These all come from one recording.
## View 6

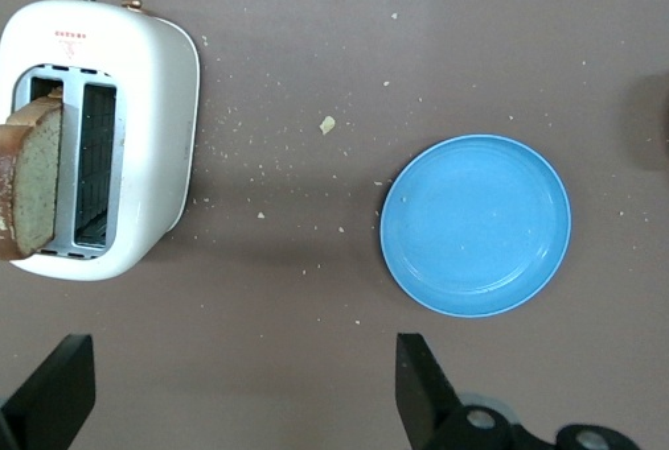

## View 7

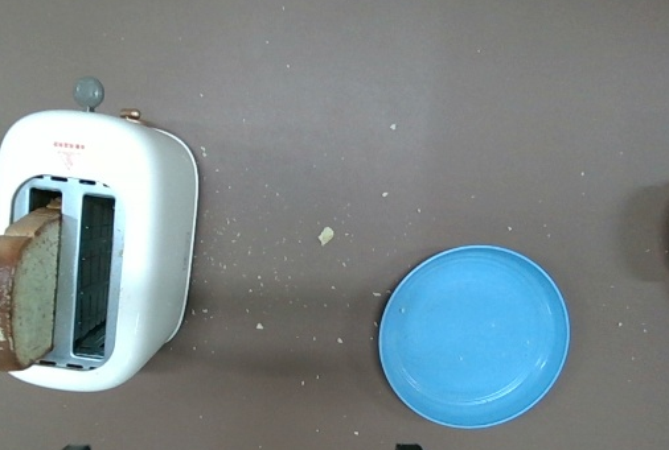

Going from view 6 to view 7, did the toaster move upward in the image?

no

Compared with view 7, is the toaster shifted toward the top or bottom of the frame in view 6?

top

